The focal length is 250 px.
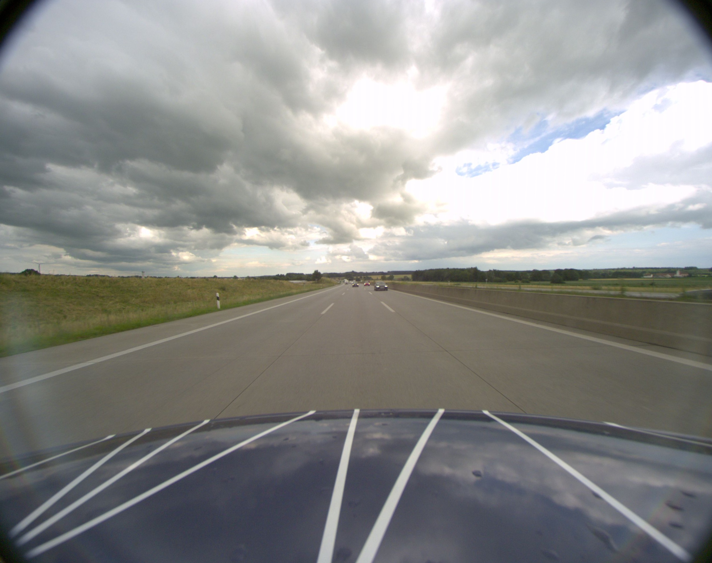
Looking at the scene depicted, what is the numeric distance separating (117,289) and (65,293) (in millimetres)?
6100

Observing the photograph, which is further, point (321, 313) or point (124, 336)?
point (321, 313)

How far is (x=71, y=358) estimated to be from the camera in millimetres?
6202

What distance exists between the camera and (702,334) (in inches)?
177

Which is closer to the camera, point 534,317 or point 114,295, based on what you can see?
point 534,317

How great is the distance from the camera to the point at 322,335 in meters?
7.79

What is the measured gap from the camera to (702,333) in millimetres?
4498

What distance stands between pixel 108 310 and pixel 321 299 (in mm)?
21081

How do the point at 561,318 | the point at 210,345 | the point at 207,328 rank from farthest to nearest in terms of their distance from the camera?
the point at 207,328 → the point at 561,318 → the point at 210,345

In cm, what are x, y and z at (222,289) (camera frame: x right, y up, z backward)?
(-2859, -111, -5282)

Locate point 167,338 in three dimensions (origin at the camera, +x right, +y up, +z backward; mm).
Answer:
(-6274, -1774, -8249)

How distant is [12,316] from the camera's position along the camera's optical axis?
18.2 m

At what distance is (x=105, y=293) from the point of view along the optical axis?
2817 centimetres

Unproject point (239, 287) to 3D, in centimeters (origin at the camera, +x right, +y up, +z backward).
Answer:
(-2907, -74, -6172)

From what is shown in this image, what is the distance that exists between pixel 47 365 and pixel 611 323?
1331cm

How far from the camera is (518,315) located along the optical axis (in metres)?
9.59

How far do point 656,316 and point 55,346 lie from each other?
15176 mm

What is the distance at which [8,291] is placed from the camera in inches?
818

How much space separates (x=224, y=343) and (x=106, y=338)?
4.78 metres

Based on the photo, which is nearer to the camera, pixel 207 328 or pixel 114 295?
pixel 207 328

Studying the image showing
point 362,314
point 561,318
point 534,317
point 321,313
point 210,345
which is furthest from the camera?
point 321,313

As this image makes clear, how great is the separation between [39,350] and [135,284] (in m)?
35.4

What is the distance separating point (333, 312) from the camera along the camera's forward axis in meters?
13.5
